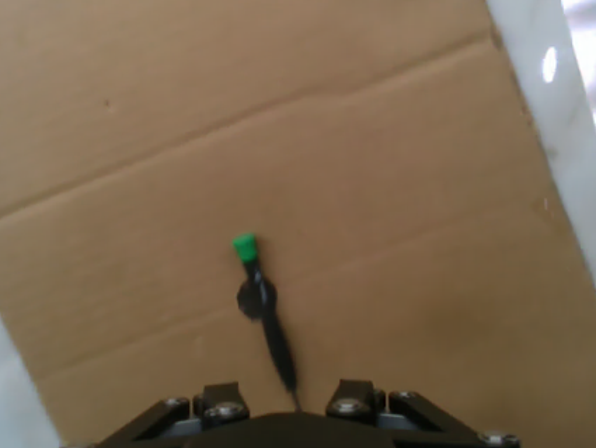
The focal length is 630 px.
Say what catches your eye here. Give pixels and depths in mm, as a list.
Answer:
- thin black green-tipped stick (264, 313): 324 mm

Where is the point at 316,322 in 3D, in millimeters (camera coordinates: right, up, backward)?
(9, -50, -324)

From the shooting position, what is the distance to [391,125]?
305mm

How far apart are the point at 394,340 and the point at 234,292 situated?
0.279 ft

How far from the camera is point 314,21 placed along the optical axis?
300mm

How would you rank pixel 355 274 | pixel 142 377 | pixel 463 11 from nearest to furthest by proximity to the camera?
1. pixel 463 11
2. pixel 355 274
3. pixel 142 377

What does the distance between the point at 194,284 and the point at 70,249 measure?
0.067m

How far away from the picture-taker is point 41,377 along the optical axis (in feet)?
1.133

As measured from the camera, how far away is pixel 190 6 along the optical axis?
30.4 cm

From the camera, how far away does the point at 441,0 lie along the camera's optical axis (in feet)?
0.967

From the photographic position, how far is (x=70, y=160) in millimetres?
321

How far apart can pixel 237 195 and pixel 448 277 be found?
0.112 meters

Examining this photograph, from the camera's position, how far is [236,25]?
0.995 feet

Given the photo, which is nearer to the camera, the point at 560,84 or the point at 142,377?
the point at 560,84

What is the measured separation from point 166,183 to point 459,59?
0.155 metres

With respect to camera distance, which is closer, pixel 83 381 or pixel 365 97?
pixel 365 97

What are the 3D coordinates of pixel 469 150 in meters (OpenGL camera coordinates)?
(0.082, 0.035, -0.304)

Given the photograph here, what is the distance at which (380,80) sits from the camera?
30.2 cm
